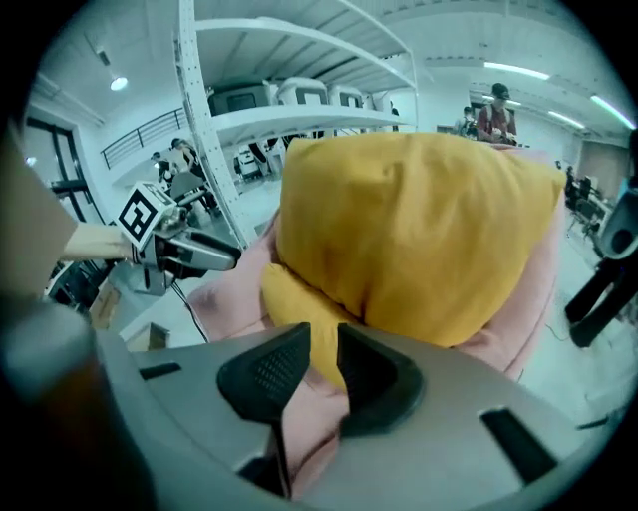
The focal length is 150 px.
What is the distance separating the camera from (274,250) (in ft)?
1.413

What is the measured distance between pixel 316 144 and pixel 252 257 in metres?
0.351

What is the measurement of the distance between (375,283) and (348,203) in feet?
0.383

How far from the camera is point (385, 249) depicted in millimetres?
173

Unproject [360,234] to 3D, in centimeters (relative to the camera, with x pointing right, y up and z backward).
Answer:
(4.8, 2.4, -19.5)

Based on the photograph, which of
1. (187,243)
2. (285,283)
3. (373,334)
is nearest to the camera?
(373,334)

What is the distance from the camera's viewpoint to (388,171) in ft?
0.509

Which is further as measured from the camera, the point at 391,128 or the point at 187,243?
the point at 391,128

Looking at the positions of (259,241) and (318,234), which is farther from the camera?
(259,241)

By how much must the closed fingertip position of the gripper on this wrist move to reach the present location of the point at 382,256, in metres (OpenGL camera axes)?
(0.079, 0.047, -0.072)

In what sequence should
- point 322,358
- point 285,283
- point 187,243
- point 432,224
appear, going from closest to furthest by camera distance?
point 432,224
point 187,243
point 322,358
point 285,283

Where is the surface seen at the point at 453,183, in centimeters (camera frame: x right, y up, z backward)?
(12.8, 6.8, -11.4)

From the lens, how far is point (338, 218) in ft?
0.706

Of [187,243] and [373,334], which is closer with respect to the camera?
[373,334]

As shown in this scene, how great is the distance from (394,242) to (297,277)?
249 millimetres

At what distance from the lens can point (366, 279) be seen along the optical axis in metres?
0.209

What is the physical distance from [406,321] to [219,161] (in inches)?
24.84

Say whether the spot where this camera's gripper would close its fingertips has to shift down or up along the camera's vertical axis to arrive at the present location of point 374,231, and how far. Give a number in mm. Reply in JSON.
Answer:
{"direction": "up", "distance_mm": 79}

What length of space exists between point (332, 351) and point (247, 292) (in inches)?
11.70

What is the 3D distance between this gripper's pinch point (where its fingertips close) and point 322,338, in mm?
166

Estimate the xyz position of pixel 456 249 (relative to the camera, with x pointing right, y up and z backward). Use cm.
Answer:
(13.2, 0.3, -12.2)

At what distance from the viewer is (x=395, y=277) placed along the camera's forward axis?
17.4 centimetres

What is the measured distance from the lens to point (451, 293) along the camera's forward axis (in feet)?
0.434

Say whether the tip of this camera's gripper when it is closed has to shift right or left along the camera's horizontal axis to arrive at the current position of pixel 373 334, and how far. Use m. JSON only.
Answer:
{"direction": "right", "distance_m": 0.036}

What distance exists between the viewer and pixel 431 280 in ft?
0.475

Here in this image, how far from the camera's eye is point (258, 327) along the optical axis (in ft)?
1.329

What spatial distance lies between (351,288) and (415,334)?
117mm
